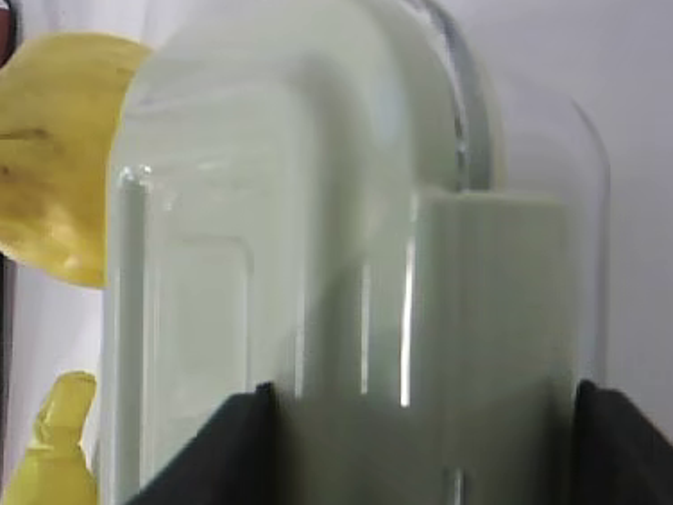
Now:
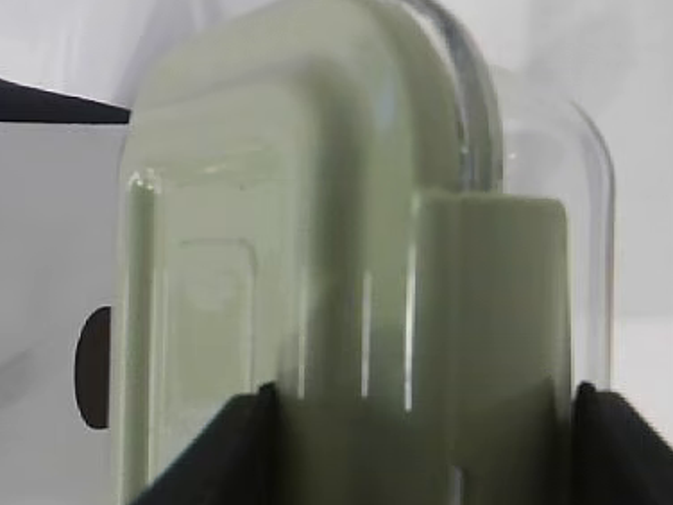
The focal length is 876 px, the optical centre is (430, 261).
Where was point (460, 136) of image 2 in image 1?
moved
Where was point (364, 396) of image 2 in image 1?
moved
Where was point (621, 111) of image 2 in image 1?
out of view
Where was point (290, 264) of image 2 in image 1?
moved
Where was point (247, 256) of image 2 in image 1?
moved
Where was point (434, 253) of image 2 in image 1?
moved
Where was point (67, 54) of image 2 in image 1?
out of view
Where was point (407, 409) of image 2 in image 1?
moved
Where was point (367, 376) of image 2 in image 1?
moved
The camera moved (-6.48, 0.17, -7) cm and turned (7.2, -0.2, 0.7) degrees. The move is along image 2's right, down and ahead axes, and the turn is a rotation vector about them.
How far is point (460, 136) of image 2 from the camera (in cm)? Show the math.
Same point in image 1: it moved, so can't triangulate
Depth ≈ 11.5 cm
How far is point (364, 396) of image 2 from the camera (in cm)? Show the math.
Same point in image 1: it moved, so can't triangulate
Depth ≈ 11.1 cm
